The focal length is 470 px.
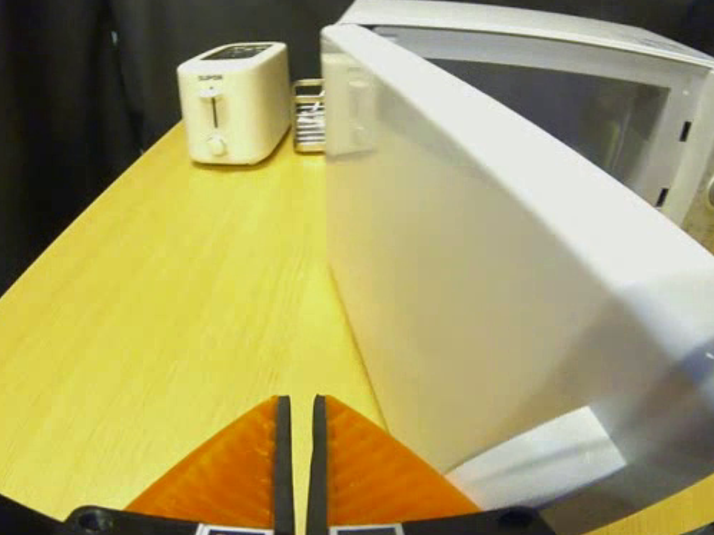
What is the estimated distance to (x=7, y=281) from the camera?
21.85 inches

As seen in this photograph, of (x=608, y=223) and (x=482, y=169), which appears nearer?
(x=608, y=223)

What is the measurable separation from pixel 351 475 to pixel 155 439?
22.9 centimetres

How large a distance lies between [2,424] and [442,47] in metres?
0.462

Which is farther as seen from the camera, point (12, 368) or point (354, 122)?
point (12, 368)

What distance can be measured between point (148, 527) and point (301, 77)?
782 millimetres

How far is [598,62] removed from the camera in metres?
0.285

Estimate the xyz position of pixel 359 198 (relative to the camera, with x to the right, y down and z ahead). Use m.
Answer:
(0.002, -0.046, 0.267)

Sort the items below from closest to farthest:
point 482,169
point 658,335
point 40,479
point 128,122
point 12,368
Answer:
point 658,335, point 482,169, point 40,479, point 12,368, point 128,122

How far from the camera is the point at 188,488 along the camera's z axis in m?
0.091

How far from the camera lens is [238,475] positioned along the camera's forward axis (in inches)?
3.88

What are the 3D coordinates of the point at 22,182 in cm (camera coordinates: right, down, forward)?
(-50.4, -13.2, 54.6)

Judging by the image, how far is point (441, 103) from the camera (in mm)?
154

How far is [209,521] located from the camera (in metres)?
0.080

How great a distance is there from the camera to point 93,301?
0.374m

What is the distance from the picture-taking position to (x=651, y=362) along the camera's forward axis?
0.075 metres

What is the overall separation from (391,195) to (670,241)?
13.7cm
